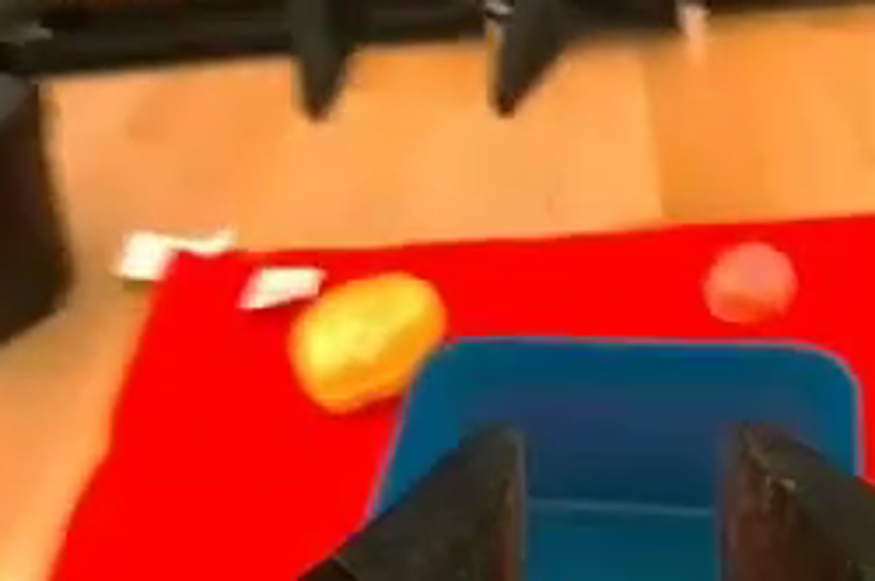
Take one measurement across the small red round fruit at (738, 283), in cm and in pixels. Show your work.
True size ≈ 3.2 cm
Endpoints: (705, 283), (792, 283)
Apparent size = 792 - 705 = 87 px
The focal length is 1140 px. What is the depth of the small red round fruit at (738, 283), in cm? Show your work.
Depth = focal length × true size / apparent size = 1140 × 3.2 / 87 = 41.9 cm
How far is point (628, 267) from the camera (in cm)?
46.6
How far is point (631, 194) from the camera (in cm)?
50.9
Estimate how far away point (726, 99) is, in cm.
56.5
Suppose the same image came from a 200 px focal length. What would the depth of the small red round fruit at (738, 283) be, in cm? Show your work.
Depth = focal length × true size / apparent size = 200 × 3.2 / 87 = 7.4 cm
